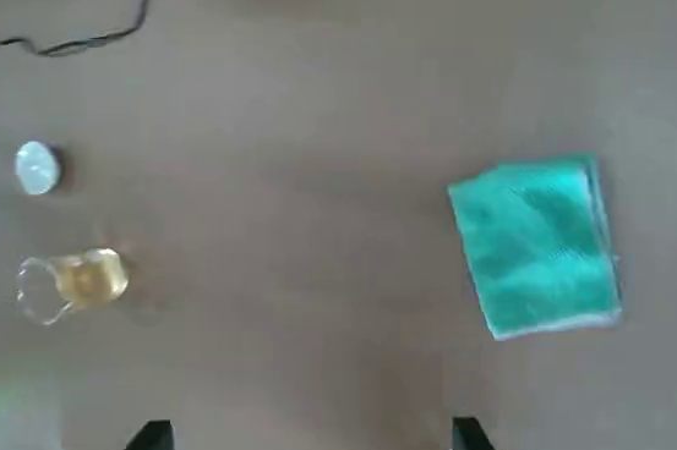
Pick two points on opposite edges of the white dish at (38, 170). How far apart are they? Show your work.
Actual size ≈ 6.5 cm
Opposite edges: (24, 144), (49, 189)
Size in the image = √((49 - 24)² + (189 - 144)²) = 51 px
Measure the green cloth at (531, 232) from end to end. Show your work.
Actual size ≈ 14.6 cm
Opposite edges: (520, 162), (548, 329)
Size in the image = √((548 - 520)² + (329 - 162)²) = 169 px
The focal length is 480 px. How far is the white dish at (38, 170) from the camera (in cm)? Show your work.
Depth = focal length · actual size / size in the image = 480 · 6.5 / 51 = 61.2 cm
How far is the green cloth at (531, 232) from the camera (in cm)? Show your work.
Depth = focal length · actual size / size in the image = 480 · 14.6 / 169 = 41.5 cm
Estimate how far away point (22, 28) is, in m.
0.61
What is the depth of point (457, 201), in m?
0.41
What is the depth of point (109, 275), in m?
0.59
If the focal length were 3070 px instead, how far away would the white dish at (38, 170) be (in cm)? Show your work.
Depth = focal length · actual size / size in the image = 3070 · 6.5 / 51 = 391.3 cm
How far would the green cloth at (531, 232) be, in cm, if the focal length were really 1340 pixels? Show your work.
Depth = focal length · actual size / size in the image = 1340 · 14.6 / 169 = 115.8 cm
